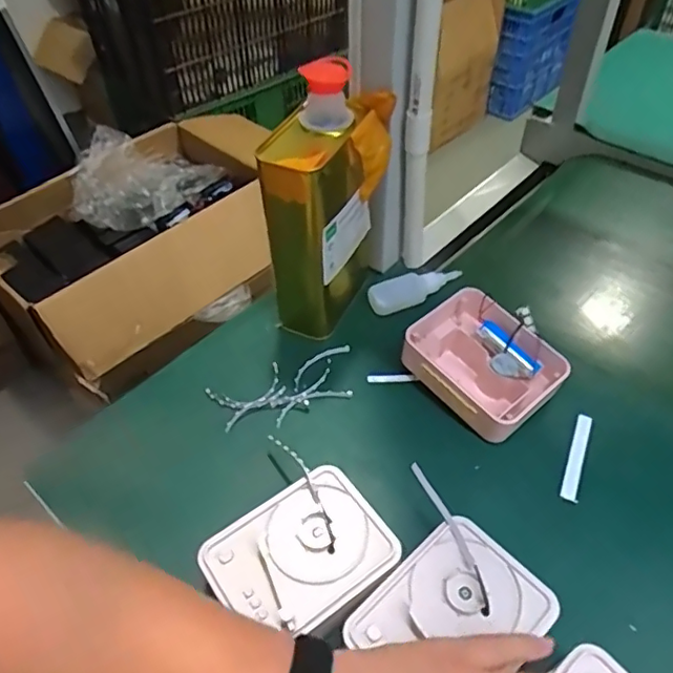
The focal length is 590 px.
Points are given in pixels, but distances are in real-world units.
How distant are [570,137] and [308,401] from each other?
61.6 cm

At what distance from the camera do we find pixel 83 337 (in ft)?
4.177

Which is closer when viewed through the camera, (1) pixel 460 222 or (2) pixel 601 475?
(2) pixel 601 475

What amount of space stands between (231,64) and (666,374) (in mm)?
1323

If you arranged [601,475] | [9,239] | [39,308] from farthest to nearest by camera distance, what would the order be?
[9,239]
[39,308]
[601,475]

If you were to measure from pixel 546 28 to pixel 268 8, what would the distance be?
3.392ft

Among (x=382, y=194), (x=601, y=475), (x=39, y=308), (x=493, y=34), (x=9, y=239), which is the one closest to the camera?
(x=601, y=475)

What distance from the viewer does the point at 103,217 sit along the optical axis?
1.369 meters

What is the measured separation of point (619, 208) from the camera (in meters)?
0.831

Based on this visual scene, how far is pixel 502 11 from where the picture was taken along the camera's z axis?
6.659 feet

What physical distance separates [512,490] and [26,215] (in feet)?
4.332

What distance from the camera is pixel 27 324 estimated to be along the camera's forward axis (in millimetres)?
1414

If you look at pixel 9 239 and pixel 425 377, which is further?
pixel 9 239

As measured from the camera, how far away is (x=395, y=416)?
1.802ft

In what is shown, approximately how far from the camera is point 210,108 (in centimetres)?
162.5

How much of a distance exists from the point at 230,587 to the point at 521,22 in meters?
2.145

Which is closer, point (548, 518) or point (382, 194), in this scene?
point (548, 518)

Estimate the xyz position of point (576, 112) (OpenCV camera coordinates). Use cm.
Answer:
(34.8, -32.3, 85.9)

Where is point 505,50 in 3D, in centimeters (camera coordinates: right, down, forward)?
(59.4, -100.2, 208.9)

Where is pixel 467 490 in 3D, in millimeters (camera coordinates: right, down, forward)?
(110, 130, 495)

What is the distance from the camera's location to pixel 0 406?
151.9cm

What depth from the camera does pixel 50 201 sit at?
4.523 ft

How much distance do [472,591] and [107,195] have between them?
4.164 ft
